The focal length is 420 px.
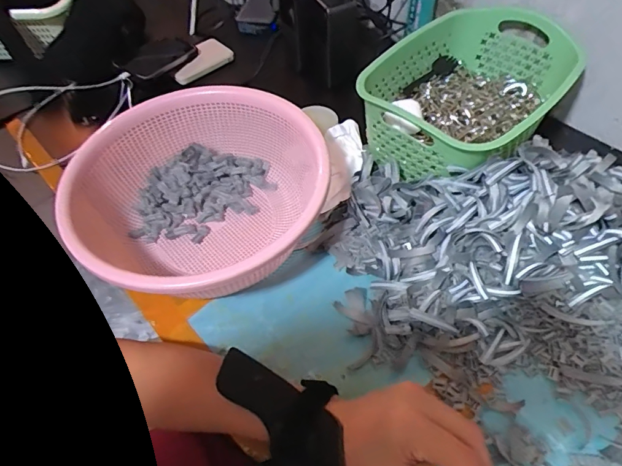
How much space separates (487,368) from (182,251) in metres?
0.353

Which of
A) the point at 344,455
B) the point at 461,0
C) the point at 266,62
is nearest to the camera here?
the point at 344,455

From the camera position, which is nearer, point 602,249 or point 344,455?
point 344,455

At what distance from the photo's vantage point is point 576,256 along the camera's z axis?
41.7 centimetres

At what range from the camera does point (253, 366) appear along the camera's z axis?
0.336m

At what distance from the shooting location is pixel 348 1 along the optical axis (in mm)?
591

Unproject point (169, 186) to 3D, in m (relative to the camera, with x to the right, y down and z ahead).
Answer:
(-0.181, -0.060, 0.544)

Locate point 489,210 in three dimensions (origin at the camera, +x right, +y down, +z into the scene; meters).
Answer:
(0.188, -0.024, 0.447)

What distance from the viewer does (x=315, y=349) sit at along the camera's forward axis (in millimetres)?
435

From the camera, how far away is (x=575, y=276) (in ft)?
1.371

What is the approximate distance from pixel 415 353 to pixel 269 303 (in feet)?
0.526

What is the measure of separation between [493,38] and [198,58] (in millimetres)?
463

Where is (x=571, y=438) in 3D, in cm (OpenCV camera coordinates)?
(23.3, 18.4, 37.9)

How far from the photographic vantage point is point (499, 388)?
1.320 ft

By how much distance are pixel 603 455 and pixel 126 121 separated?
1.925 feet

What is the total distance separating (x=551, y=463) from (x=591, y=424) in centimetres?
5.7

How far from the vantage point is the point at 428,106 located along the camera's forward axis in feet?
1.862

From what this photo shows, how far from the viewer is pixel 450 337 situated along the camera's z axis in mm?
421

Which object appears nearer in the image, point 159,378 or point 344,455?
point 344,455

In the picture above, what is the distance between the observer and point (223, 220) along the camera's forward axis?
526 millimetres

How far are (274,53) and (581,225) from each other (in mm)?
526

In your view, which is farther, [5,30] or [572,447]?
[5,30]

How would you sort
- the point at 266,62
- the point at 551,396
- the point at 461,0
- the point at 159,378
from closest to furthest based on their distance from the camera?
the point at 159,378 < the point at 551,396 < the point at 461,0 < the point at 266,62
